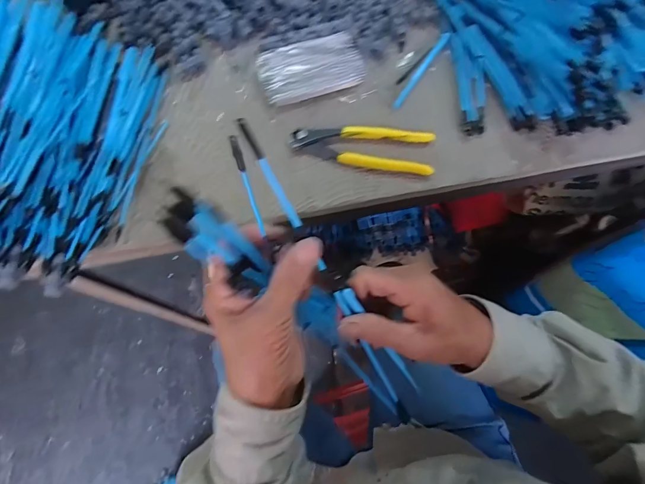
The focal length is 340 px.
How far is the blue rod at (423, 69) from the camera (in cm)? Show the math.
Opposite edges: (449, 32), (392, 108)
Actual span across the view ~ 12.1 cm
Span in pixels = sqrt((449 - 392)**2 + (108 - 32)**2) = 95 px
Depth = focal length * actual span / span in pixels = 340 * 12.1 / 95 = 43.3 cm
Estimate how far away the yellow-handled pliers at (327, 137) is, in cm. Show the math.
Opposite edges: (294, 151), (433, 168)
Actual span across the view ~ 16.2 cm
Span in pixels = sqrt((433 - 294)**2 + (168 - 151)**2) = 140 px
Depth = focal length * actual span / span in pixels = 340 * 16.2 / 140 = 39.3 cm
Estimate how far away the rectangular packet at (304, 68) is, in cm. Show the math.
Opposite edges: (259, 82), (362, 55)
Actual span across the view ~ 13.8 cm
Span in pixels = sqrt((362 - 259)**2 + (82 - 55)**2) = 106 px
Depth = focal length * actual span / span in pixels = 340 * 13.8 / 106 = 44.3 cm
